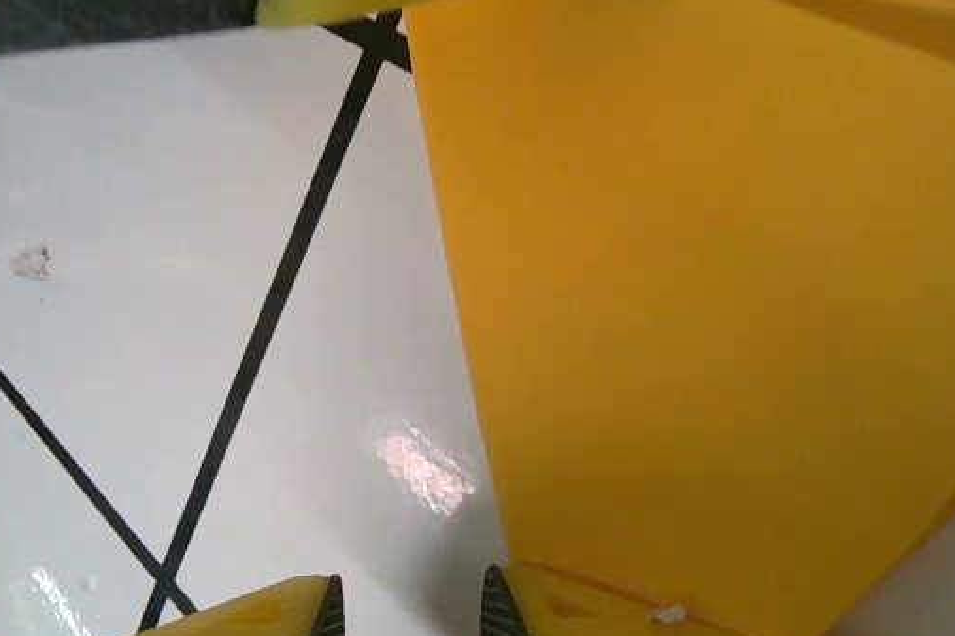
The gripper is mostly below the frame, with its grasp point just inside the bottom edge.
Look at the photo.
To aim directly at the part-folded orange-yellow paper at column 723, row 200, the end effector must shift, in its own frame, up.
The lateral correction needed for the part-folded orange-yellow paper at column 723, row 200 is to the right.
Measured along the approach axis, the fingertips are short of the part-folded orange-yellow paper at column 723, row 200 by 6 millimetres.
